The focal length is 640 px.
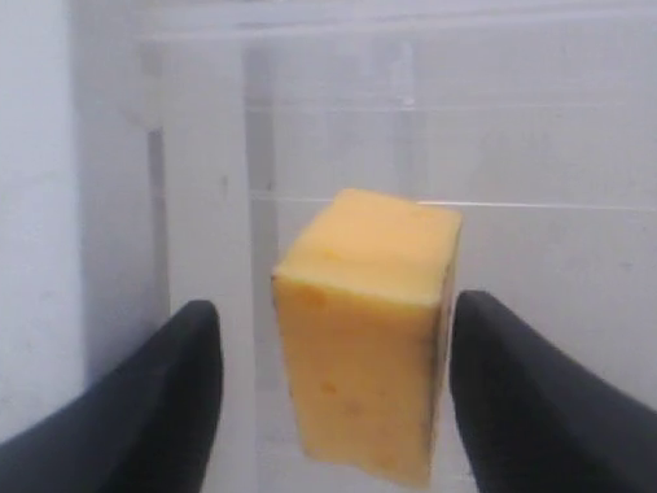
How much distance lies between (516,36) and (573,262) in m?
0.111

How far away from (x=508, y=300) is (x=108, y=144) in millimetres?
237

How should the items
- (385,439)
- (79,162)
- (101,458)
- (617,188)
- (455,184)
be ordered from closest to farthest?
(101,458)
(79,162)
(385,439)
(617,188)
(455,184)

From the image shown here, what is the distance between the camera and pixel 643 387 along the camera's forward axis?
28.6 centimetres

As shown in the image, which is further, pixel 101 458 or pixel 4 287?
pixel 4 287

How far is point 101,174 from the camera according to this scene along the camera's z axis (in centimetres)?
11.0

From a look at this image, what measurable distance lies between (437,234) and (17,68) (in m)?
0.086

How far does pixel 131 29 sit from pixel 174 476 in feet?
0.262

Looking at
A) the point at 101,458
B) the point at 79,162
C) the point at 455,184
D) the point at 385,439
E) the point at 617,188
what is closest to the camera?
the point at 101,458

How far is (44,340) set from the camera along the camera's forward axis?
108mm

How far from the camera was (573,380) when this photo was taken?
0.309ft

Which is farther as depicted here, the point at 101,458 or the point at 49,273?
the point at 49,273

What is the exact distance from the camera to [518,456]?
0.088 metres

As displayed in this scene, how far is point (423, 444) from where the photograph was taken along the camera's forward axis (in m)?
0.140

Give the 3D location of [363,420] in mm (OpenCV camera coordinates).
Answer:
(8, 38, 141)

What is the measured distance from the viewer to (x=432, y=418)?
13.6 cm

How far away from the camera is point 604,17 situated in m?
0.290

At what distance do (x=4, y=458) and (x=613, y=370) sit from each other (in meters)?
0.275

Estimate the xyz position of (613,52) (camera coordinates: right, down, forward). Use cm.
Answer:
(12.9, -8.8, 28.9)

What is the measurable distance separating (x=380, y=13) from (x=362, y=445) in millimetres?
237

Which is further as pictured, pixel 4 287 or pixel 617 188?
pixel 617 188

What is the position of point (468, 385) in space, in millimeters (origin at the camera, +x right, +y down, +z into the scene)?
(23, 23, 108)

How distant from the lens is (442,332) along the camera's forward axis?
0.128 meters
